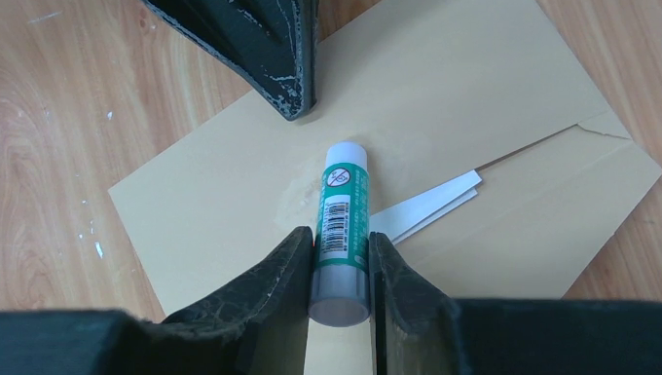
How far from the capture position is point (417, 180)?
0.594 feet

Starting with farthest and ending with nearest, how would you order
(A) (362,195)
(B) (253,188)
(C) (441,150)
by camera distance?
1. (B) (253,188)
2. (C) (441,150)
3. (A) (362,195)

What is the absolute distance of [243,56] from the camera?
0.172 meters

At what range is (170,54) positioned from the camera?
0.713ft

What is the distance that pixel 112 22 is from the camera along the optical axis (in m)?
0.227

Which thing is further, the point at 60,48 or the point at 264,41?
the point at 60,48

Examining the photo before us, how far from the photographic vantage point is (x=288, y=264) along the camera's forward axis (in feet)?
0.363

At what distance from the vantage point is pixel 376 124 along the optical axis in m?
0.187

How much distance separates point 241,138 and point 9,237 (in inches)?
5.83

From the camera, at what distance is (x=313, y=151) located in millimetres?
194

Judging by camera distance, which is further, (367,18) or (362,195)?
(367,18)

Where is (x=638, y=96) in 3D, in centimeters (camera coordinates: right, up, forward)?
(12.4, 3.7, 16.0)

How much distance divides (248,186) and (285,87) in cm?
5.3

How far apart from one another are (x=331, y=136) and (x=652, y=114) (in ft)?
0.436

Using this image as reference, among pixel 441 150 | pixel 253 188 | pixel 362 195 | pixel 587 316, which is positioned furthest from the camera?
pixel 253 188

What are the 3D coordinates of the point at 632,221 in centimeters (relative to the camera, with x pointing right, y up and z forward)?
(12.1, -1.4, 15.9)

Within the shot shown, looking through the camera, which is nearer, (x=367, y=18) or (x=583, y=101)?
(x=583, y=101)

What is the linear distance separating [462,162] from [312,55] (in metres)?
0.078

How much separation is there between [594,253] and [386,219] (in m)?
0.085

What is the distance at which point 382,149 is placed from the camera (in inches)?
7.31

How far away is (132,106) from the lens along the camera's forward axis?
0.728 feet

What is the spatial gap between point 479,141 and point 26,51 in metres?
0.248

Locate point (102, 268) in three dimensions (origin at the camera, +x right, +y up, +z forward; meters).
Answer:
(-0.118, -0.042, 0.223)
